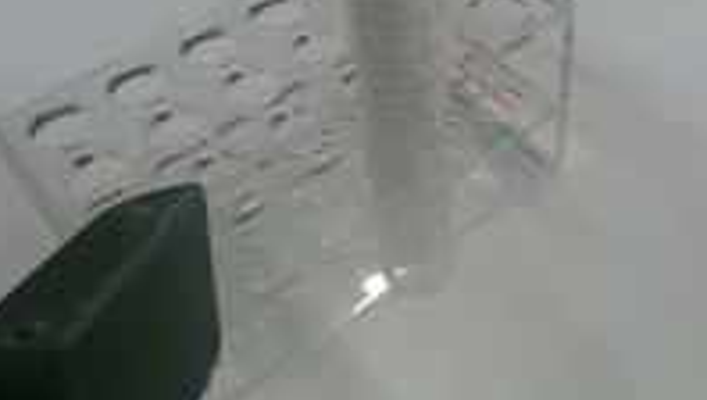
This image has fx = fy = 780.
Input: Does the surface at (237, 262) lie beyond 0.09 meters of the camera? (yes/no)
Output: yes
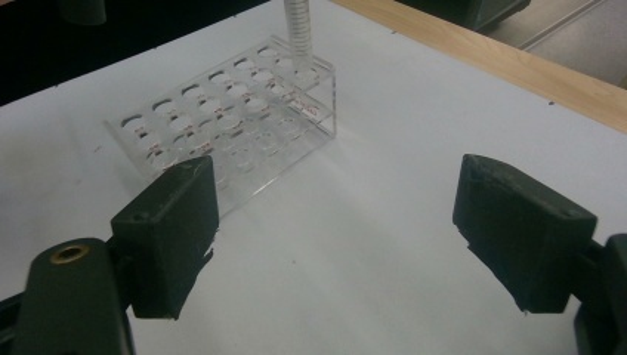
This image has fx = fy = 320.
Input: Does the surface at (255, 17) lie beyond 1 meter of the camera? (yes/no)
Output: no
